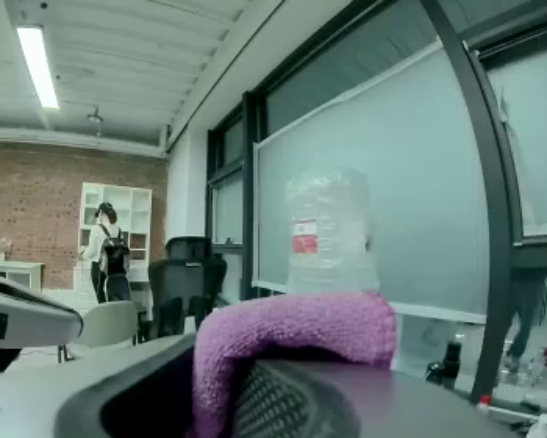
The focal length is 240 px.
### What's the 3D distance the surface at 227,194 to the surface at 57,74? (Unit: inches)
91.8

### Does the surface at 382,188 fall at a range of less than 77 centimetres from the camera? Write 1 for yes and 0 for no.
0

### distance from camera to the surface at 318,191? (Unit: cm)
69.2

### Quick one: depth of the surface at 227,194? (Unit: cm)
250.1

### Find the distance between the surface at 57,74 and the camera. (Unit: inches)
61.9

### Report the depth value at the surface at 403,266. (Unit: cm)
109.0

